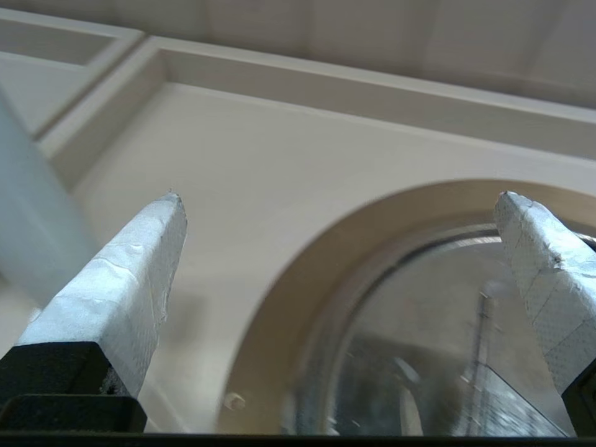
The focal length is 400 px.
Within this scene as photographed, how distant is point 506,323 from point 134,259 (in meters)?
0.17

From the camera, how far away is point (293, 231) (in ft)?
0.74

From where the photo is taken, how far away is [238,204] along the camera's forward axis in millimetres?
237

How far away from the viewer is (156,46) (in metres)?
0.30

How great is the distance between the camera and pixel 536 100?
10.22 inches

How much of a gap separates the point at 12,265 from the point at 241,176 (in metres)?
0.14

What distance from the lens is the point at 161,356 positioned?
0.18 metres

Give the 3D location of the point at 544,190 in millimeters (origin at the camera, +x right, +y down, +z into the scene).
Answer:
(145, -19, 234)

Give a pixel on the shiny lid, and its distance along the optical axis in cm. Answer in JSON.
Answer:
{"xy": [434, 323], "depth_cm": 18.8}

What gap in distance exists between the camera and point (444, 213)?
0.23 m

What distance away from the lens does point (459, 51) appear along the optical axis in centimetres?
26.5

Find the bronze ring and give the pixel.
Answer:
(305, 273)

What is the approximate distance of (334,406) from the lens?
162 millimetres

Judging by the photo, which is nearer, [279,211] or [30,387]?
[30,387]

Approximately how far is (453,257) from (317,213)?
7.8 cm

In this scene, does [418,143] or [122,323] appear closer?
[122,323]

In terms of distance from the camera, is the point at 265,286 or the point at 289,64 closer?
the point at 265,286

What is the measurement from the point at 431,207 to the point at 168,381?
16.2cm

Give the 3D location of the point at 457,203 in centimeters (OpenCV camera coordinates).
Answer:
(9.2, -1.1, 23.0)
